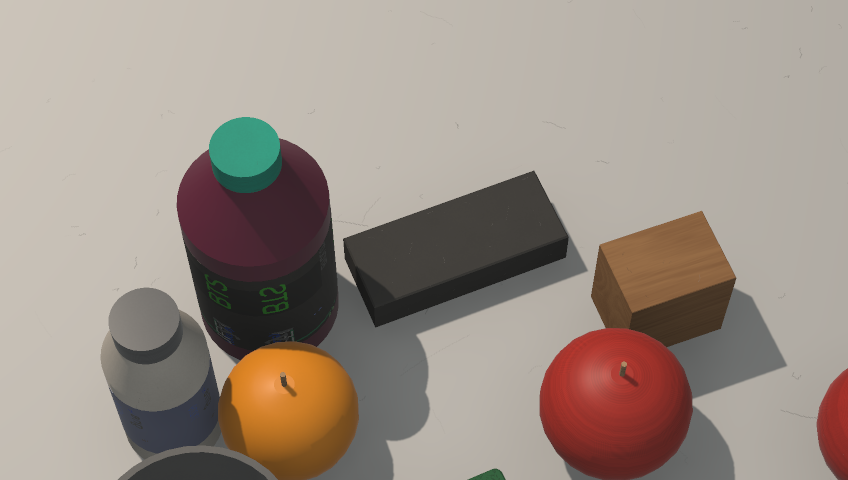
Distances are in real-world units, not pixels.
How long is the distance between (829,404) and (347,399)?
21.6cm

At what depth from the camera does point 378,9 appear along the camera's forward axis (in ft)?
3.235

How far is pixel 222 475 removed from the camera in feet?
2.554

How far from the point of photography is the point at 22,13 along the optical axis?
98.5 cm

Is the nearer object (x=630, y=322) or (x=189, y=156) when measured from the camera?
(x=630, y=322)

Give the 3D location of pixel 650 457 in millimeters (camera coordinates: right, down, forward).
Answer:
(100, 96, 814)

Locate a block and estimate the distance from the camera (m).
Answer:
(664, 281), 0.845 m

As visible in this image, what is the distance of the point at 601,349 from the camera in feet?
2.686

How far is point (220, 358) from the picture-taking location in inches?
34.85

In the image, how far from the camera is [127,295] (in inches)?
30.78

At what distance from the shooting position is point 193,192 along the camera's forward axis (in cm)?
80.1

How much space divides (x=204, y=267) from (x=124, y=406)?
2.76 inches

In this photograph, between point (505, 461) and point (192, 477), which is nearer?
point (192, 477)

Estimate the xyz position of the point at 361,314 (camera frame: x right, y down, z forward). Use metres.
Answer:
(-0.030, 0.036, 0.897)

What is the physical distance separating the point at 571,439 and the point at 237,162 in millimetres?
193

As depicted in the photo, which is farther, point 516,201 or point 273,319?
point 516,201

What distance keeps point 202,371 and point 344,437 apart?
72 mm

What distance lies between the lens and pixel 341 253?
2.996 feet
